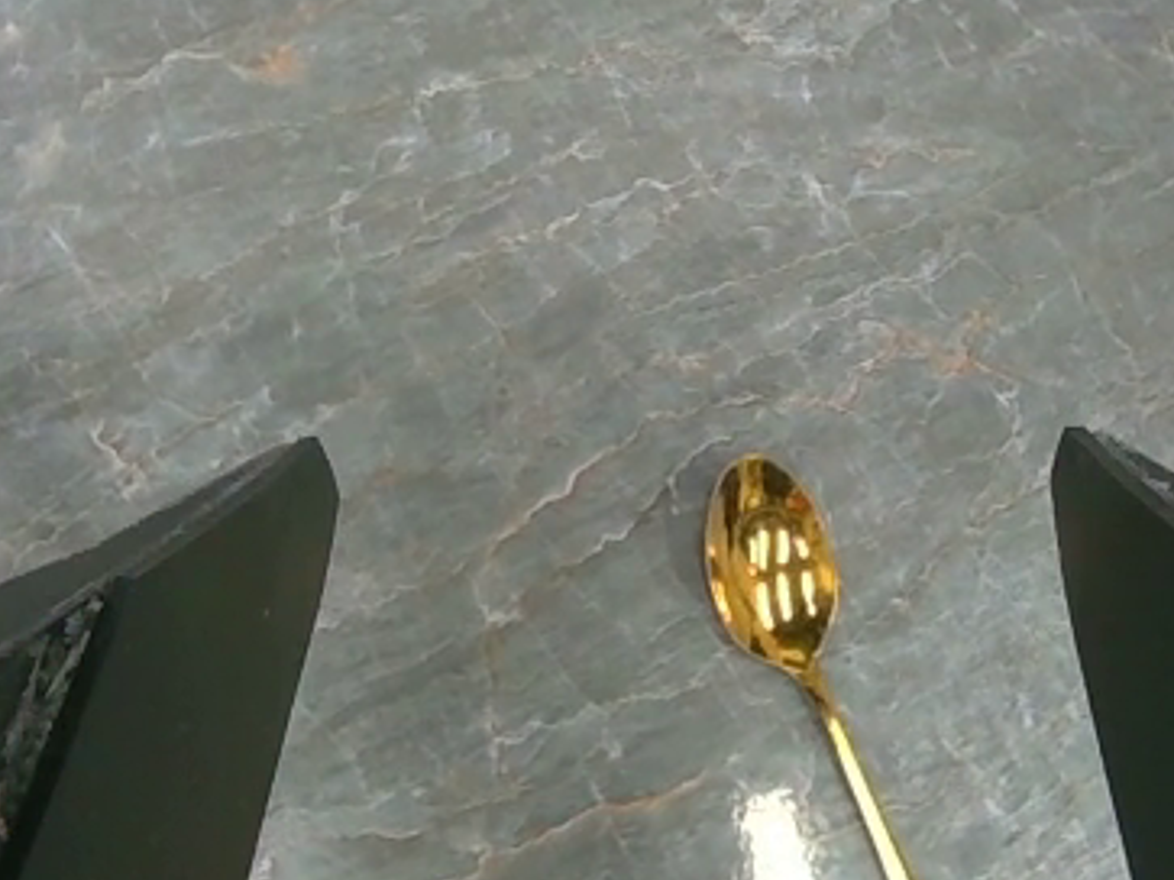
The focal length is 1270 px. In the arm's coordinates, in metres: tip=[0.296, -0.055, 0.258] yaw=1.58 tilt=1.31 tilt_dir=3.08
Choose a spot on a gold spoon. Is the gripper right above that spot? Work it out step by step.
Gold spoon: pixel (768, 538)
Spot straight below the gripper: (499, 710)
Error right in the picture ≈ 0.073 m
Error up in the picture ≈ 0.046 m
Picture right, in the arm's axes = (cos(yaw), sin(yaw)) = (cos(1.58), sin(1.58)) = (-0.009, 1.000)
Picture up, in the arm's axes = (-sin(yaw), cos(yaw)) = (-1.000, -0.009)
Move = error right · picture right + error up · picture up = 0.073 · (-0.009, 1.000) + 0.046 · (-1.000, -0.009) = (-0.047, 0.073) m
Target = tip + move = (0.296, -0.055) + (-0.047, 0.073) = (0.249, 0.018) m
Distance to move = √((-0.047)² + 0.073²) = 0.087 m
Lined up (within 0.02 m)? 0.087 ≥ 0.02, so no
